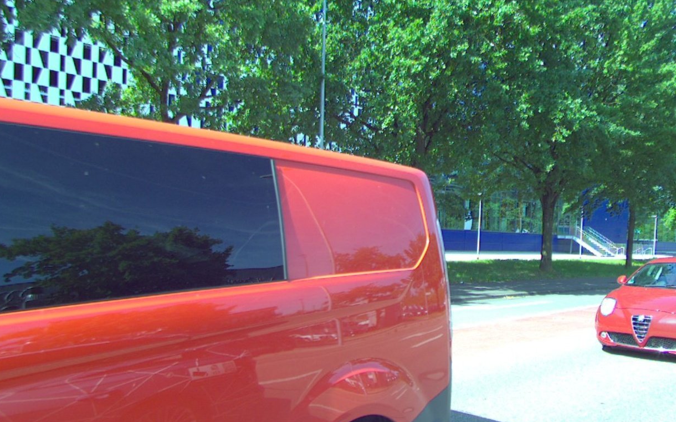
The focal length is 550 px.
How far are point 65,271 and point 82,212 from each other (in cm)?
31

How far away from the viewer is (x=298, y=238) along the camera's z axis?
2327mm

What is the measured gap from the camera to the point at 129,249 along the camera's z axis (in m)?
1.89

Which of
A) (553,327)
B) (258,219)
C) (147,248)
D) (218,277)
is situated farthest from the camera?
(553,327)

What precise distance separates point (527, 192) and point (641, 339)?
19.5 metres

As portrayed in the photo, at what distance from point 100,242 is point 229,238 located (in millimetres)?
632

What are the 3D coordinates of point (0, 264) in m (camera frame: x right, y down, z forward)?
(-1.08, 0.17, 1.72)

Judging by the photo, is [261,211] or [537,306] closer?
[261,211]

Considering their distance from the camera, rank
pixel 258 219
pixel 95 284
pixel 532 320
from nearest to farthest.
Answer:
1. pixel 95 284
2. pixel 258 219
3. pixel 532 320

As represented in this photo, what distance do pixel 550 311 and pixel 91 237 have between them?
13217 mm

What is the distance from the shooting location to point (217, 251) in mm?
2104

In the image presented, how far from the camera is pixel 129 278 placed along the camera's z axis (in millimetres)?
1774

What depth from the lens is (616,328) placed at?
8.00 m

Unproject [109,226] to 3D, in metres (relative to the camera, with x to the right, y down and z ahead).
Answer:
(-0.91, 0.06, 2.16)

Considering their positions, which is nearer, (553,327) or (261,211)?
(261,211)

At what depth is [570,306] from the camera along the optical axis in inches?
574

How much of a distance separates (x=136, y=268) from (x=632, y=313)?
310 inches

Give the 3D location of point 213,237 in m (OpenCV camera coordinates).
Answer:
(-0.48, 0.10, 2.11)

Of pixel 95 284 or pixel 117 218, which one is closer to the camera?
pixel 95 284

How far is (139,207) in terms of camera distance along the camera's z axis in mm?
2482

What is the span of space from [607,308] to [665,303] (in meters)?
0.78

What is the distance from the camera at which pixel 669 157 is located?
27.3m

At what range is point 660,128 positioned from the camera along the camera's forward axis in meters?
23.7
